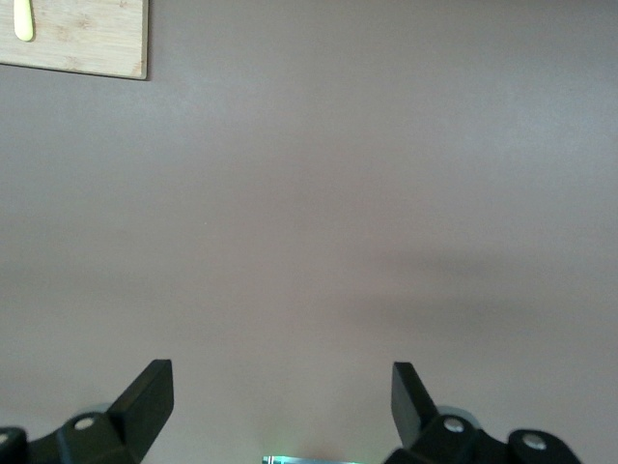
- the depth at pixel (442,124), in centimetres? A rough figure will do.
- 55 centimeters
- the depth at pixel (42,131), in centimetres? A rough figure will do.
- 55 centimeters
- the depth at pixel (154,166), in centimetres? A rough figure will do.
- 57 centimeters
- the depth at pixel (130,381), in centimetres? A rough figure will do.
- 65 centimeters
